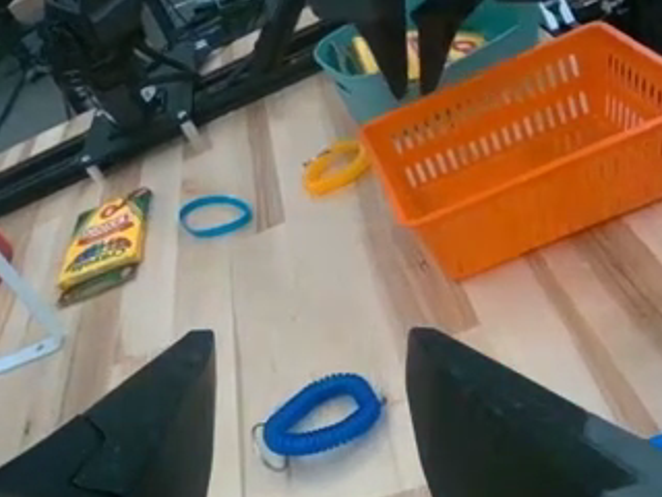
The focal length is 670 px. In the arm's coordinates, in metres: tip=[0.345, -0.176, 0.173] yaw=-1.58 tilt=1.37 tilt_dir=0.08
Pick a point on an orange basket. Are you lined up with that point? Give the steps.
Orange basket: at (580, 168)
Going straight down, the gripper lands: below the picture
Gap right in the picture ≈ 0.102 m
Gap up in the picture ≈ 0.200 m
Picture right, in the arm's axes = (cos(yaw), sin(yaw)) = (cos(-1.58), sin(-1.58)) = (-0.009, -1.000)
Picture up, in the arm's axes = (-sin(yaw), cos(yaw)) = (1.000, -0.009)
Move = gap right · picture right + gap up · picture up = 0.102 · (-0.009, -1.000) + 0.200 · (1.000, -0.009) = (0.199, -0.104) m
Target = tip + move = (0.345, -0.176) + (0.199, -0.104) = (0.544, -0.280) m
Length of the move = √(0.199² + (-0.104)²) = 0.225 m
Lined up (within 0.02 m)? 0.225 ≥ 0.02, so no
